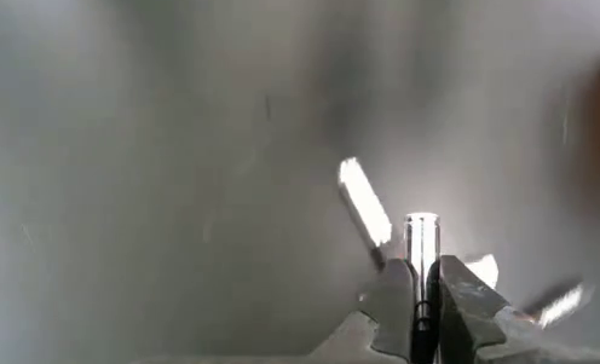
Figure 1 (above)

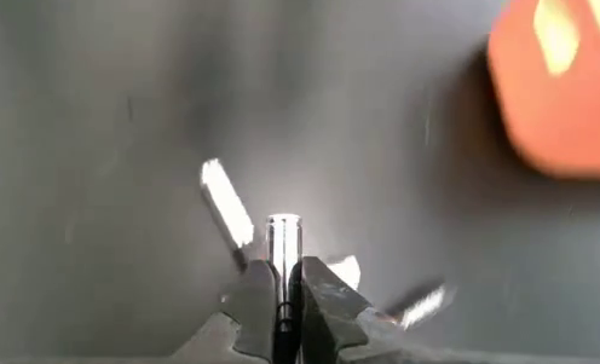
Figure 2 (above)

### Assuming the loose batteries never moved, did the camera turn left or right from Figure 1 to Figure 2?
Right.

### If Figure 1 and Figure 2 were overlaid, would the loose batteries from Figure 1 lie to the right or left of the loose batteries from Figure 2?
Right.

